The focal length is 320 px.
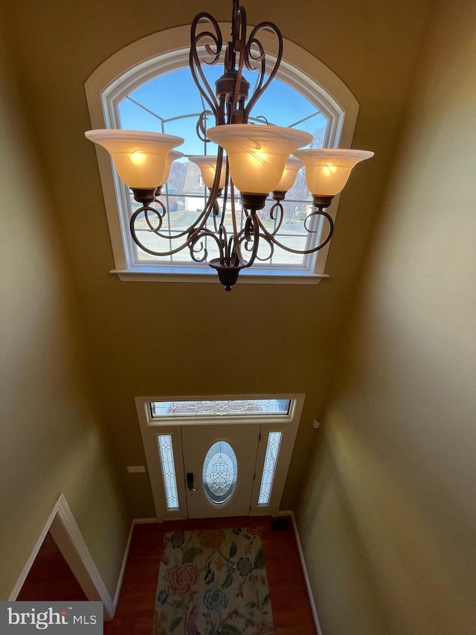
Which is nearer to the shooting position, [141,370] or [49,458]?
[49,458]

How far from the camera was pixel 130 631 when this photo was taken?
272 cm

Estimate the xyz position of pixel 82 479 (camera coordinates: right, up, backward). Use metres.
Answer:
(-1.10, -1.14, -2.25)

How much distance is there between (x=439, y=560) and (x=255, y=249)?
5.08ft

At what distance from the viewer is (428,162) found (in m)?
1.59

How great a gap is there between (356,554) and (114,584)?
2174mm

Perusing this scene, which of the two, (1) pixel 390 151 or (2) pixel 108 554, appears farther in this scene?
(2) pixel 108 554

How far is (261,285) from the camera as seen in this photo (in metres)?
2.21

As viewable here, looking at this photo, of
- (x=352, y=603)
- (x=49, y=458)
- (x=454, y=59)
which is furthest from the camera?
(x=352, y=603)

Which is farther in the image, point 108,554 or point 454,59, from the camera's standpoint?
point 108,554

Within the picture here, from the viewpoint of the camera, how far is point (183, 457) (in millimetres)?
3094

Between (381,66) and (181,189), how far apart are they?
1278mm

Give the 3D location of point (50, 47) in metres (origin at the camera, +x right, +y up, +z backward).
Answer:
(-0.89, 1.28, -1.52)

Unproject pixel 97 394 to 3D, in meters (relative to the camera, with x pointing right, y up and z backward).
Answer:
(-1.13, -0.61, -2.56)

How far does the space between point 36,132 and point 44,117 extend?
86 millimetres

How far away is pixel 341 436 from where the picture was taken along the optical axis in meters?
2.49

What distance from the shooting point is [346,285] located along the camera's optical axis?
2.29m

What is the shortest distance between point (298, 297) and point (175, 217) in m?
1.01

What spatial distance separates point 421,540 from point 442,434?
549 millimetres

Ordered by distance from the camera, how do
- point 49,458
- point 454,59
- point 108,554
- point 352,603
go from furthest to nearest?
point 108,554 > point 352,603 > point 49,458 > point 454,59

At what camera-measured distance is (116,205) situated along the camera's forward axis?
1889 millimetres

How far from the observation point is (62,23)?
149 cm

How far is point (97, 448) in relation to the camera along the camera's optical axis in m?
2.54
